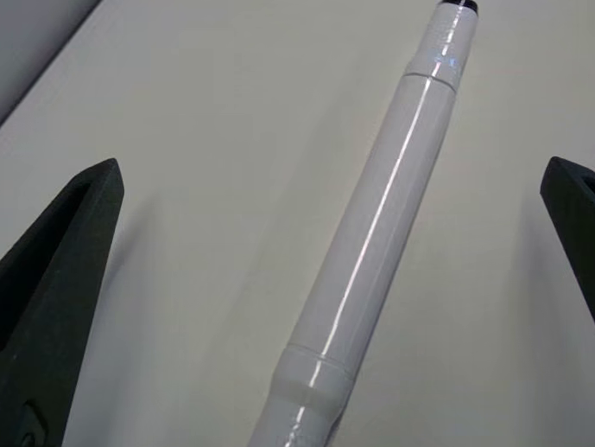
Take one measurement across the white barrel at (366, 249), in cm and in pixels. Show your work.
Physical size ≈ 1.8 cm
Endpoints: (333, 237), (399, 262)
Apparent size = √((399 − 333)² + (262 − 237)²) = 71 px
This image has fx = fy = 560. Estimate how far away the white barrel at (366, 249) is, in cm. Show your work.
Distance from the camera = focal length × physical size ÷ apparent size = 560 × 1.8 ÷ 71 = 14.2 cm
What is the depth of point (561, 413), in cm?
12.6
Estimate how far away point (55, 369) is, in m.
0.083
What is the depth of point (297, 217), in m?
0.154
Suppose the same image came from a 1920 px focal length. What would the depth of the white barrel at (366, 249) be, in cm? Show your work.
Distance from the camera = focal length × physical size ÷ apparent size = 1920 × 1.8 ÷ 71 = 48.7 cm
